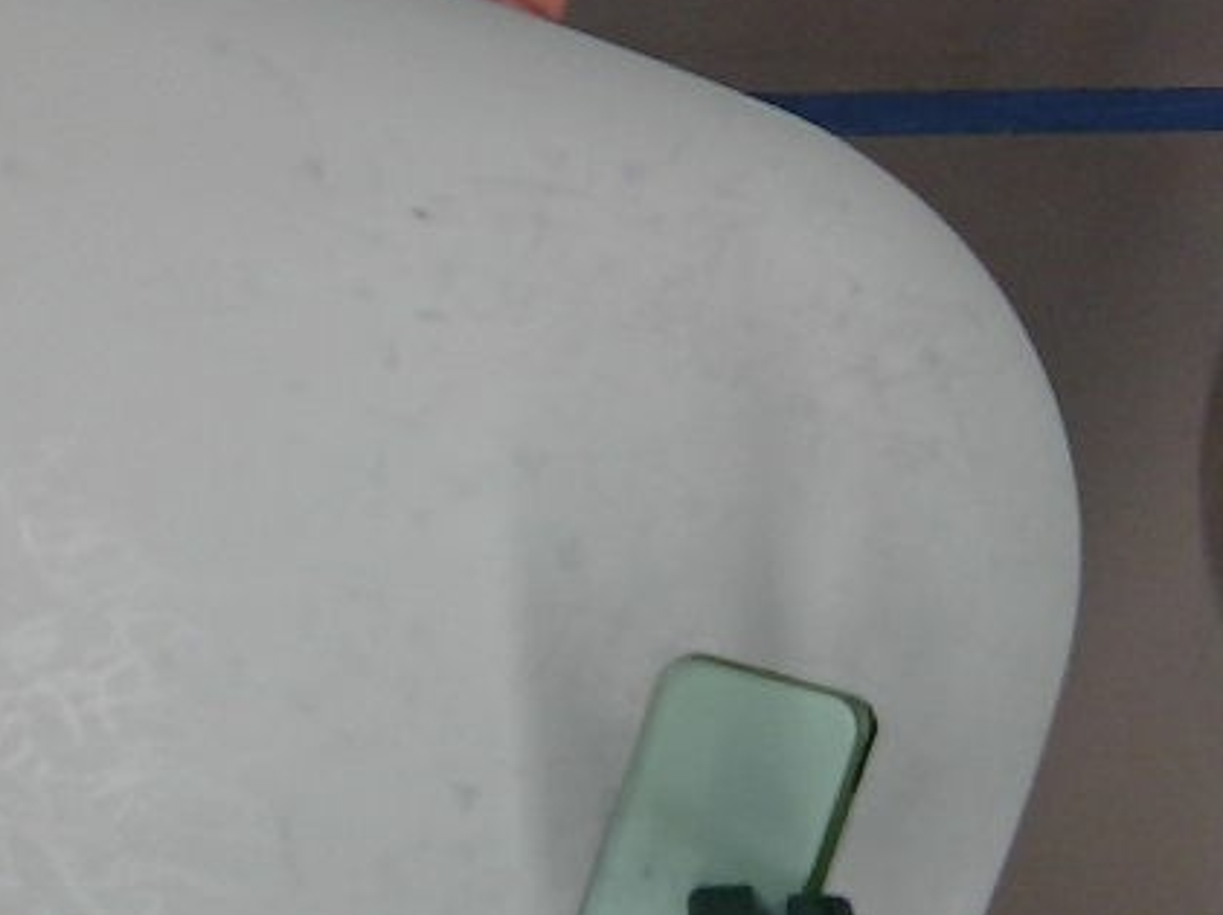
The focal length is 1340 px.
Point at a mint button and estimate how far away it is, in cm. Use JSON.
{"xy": [710, 814], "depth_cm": 14.4}
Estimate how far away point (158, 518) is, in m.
0.14
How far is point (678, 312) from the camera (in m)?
0.14
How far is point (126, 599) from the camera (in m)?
0.14
